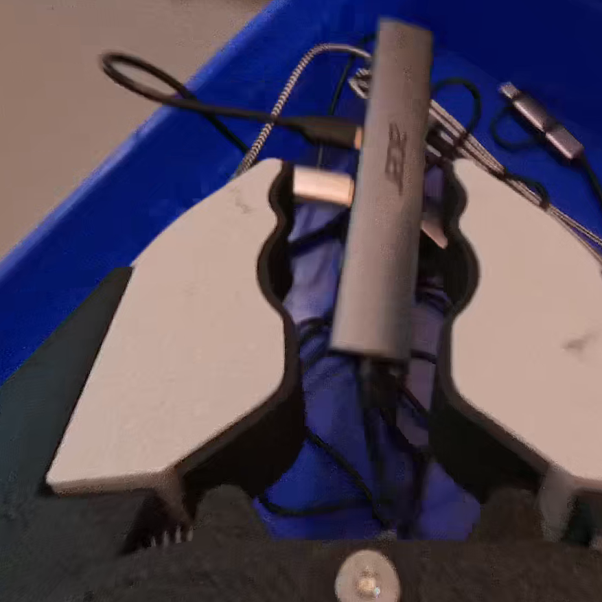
the stiff plug shell near (322, 187) vs the spot at (346, 430), which is further away
Tell me briefly. Answer: The spot at (346, 430), by depth.
the spot at (421, 484) vs the spot at (442, 410), which is further away
Tell me briefly. Answer: The spot at (421, 484), by depth.
the spot at (263, 290) vs the spot at (91, 119), which is further away
Tell me briefly. Answer: The spot at (91, 119), by depth.
Distance of the spot at (539, 192) from the lens (m)? A rough figure will do. Tell me briefly. Answer: 0.28 m from the camera.
